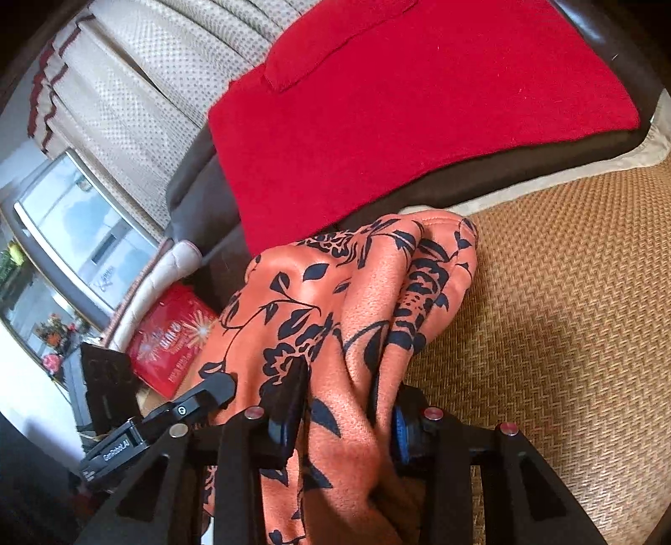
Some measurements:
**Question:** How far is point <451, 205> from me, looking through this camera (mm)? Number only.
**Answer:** 359

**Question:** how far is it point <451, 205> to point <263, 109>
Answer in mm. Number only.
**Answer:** 425

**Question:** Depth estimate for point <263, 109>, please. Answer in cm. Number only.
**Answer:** 43.0

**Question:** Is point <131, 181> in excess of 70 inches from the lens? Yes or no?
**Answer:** no

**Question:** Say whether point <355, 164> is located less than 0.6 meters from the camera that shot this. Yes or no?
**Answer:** yes

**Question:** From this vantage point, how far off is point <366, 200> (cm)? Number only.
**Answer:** 41.7

